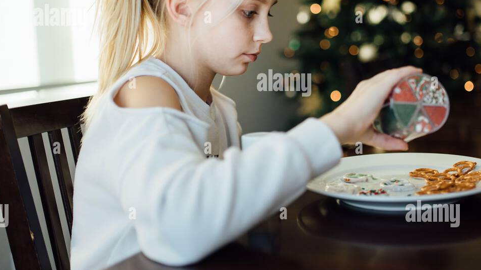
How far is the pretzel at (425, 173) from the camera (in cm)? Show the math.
Edges: (409, 172), (438, 174)
Physical size ≈ 4.5 cm
Size in the image = √((438 - 409)² + (174 - 172)²) = 29 px
Focal length ≈ 530 px
Distance from the camera = focal length · physical size / size in the image = 530 · 4.5 / 29 = 82.2 cm
